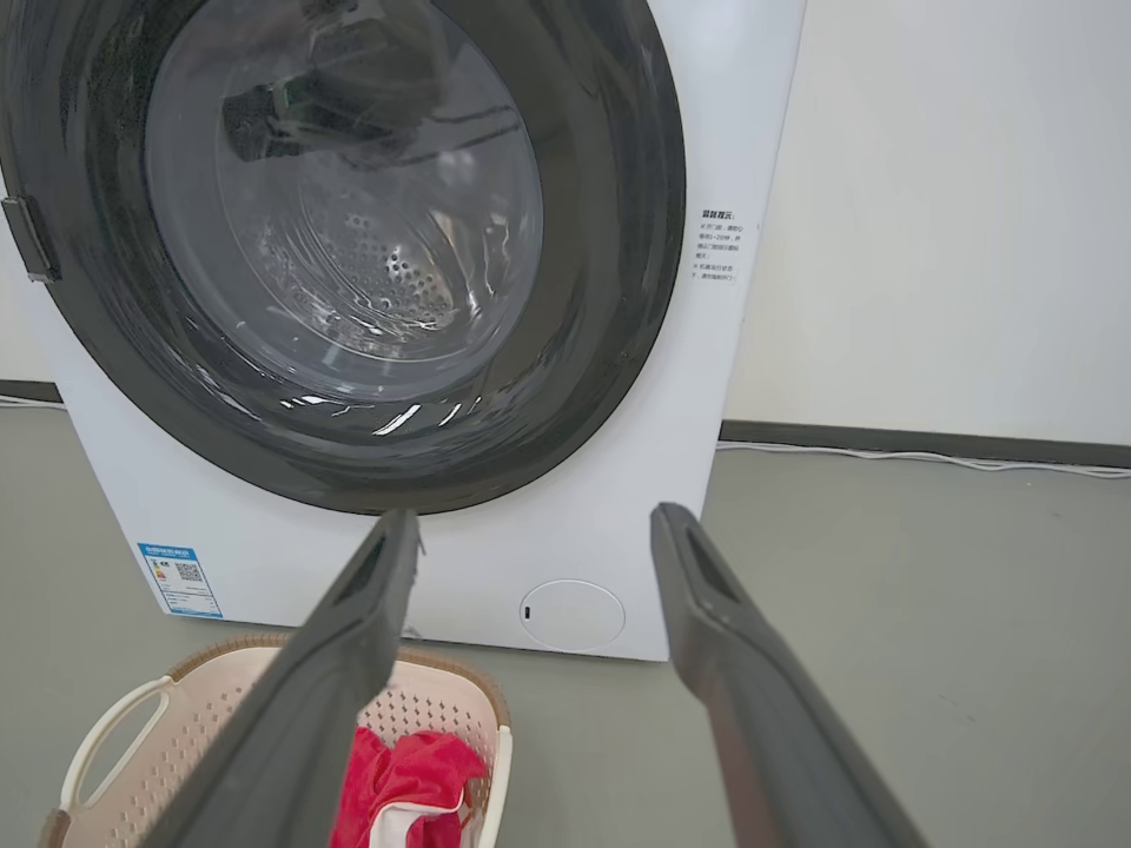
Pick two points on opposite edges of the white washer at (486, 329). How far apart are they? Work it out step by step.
Actual size ~ 58.6 cm
Edges: (39, 329), (738, 329)
Apparent size = 738 - 39 = 699 px
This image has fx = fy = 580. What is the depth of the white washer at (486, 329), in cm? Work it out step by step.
Depth = focal length * actual size / apparent size = 580 * 58.6 / 699 = 48.6 cm
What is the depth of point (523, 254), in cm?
42.9
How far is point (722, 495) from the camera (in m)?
0.888
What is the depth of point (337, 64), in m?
0.391
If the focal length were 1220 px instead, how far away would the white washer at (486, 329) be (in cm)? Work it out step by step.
Depth = focal length * actual size / apparent size = 1220 * 58.6 / 699 = 102.3 cm
